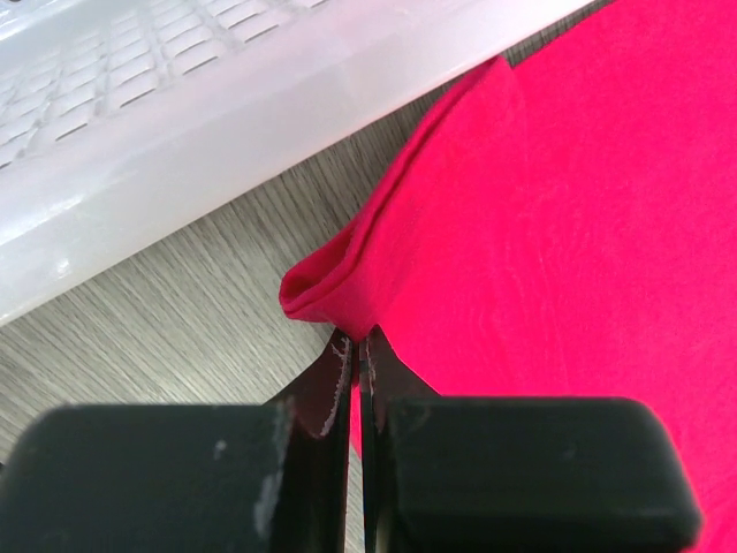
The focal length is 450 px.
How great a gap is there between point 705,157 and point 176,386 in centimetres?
27.7

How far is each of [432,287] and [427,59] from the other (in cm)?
14.7

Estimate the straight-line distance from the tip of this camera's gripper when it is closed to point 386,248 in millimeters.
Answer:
45

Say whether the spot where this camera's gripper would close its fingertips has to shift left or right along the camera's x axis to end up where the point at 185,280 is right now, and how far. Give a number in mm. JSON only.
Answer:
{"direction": "left", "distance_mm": 66}

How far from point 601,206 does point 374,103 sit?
0.20 meters

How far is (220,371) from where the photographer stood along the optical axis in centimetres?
19.0

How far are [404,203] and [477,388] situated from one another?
0.11 m

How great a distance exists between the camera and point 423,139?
0.18 metres

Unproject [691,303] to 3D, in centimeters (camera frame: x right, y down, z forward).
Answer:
(19.2, 1.5, 26.7)

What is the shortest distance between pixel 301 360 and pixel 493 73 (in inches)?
5.59

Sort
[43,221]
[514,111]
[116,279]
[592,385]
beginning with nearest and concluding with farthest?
[43,221], [116,279], [514,111], [592,385]

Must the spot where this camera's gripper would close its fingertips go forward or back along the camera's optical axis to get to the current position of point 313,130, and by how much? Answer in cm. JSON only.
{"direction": "back", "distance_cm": 9.0}

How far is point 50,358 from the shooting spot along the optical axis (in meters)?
0.17

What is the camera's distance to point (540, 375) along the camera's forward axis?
244 millimetres

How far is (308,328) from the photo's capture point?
196 mm

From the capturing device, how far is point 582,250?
0.737ft

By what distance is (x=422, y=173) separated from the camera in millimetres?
179

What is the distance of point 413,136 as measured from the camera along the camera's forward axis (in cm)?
17.3

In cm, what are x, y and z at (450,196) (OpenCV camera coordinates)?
(3.4, -3.4, 18.9)

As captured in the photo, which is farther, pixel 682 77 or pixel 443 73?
pixel 682 77

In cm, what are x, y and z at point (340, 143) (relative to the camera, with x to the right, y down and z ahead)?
(-1.1, -5.1, 16.9)

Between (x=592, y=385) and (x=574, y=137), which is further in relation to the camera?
(x=592, y=385)

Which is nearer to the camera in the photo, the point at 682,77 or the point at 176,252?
the point at 176,252

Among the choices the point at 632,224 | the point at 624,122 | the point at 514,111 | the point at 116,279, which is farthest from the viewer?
the point at 632,224

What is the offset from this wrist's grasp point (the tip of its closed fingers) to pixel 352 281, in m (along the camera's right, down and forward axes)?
(-0.003, -0.017, 0.012)

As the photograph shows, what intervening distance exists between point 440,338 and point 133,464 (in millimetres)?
188

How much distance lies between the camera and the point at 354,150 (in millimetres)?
172
